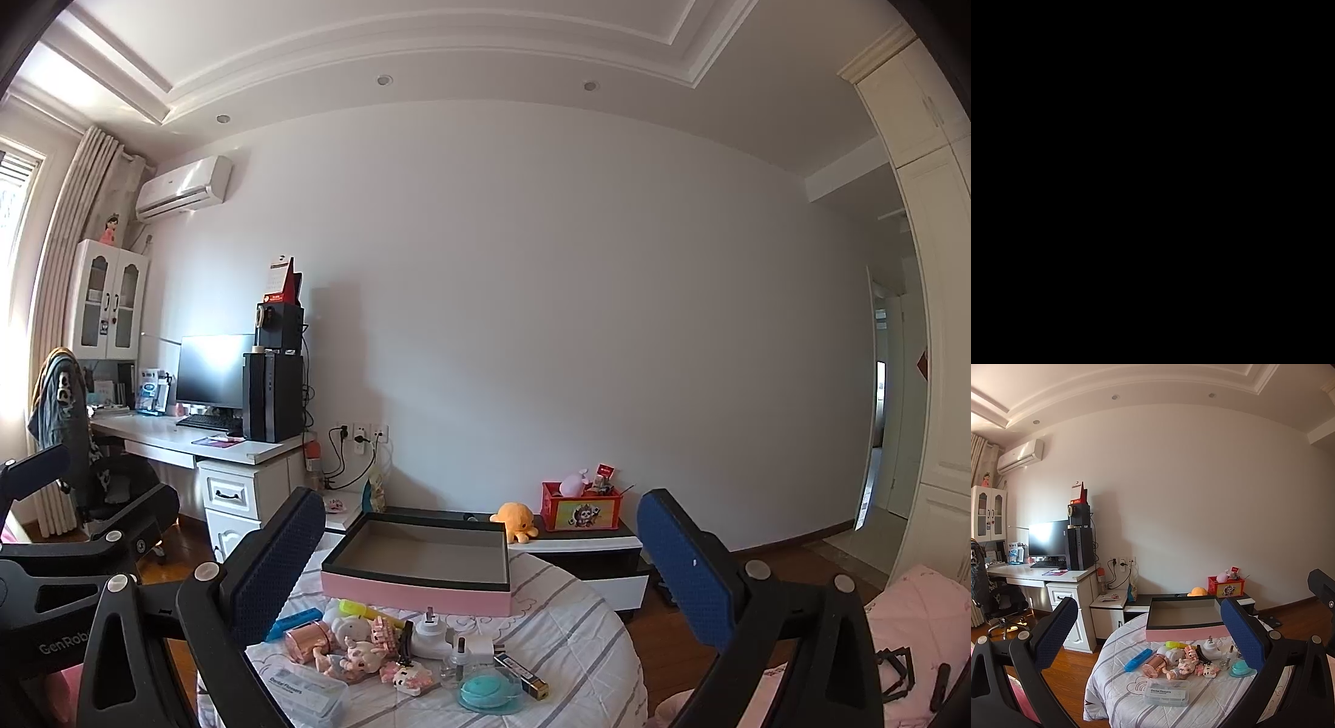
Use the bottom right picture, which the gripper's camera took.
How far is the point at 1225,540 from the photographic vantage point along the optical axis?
1.681 m

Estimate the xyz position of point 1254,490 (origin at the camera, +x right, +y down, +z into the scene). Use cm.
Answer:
(114.7, -62.6, 163.8)

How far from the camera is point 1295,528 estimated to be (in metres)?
1.637

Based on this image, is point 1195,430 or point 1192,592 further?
point 1195,430

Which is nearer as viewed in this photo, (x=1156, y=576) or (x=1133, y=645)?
(x=1133, y=645)

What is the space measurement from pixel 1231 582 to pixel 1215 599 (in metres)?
0.932

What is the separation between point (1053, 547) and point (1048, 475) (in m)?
0.915

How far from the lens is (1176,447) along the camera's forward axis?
1640 millimetres

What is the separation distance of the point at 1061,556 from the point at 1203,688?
174.3 cm

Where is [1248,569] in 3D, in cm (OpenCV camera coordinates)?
(105.7, 26.1, 169.1)

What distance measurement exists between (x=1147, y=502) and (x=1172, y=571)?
0.738 metres

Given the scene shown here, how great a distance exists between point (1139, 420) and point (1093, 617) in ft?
7.085

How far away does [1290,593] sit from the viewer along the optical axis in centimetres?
168.9

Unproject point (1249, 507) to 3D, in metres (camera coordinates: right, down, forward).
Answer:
(1.069, -0.425, 1.652)

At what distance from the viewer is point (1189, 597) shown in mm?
710

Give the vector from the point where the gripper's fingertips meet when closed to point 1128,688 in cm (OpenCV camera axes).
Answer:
(-4.7, 28.2, 15.4)

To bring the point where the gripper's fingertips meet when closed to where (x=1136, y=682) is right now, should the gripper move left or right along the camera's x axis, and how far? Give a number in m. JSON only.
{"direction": "left", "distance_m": 0.032}

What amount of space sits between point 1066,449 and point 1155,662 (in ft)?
7.347

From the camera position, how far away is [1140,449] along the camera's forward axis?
65.05 inches

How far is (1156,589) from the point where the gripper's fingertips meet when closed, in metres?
1.652

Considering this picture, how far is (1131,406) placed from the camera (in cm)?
160.4

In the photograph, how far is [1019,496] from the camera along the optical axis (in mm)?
1728

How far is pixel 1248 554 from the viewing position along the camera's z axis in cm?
168.1

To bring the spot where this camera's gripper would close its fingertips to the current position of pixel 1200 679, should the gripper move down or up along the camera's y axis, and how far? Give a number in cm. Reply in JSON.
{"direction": "down", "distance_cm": 27.6}

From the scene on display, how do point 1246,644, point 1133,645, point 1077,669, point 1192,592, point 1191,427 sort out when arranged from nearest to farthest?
1. point 1246,644
2. point 1133,645
3. point 1077,669
4. point 1192,592
5. point 1191,427

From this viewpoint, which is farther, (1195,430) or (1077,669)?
(1195,430)

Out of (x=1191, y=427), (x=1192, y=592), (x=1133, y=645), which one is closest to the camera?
(x=1133, y=645)
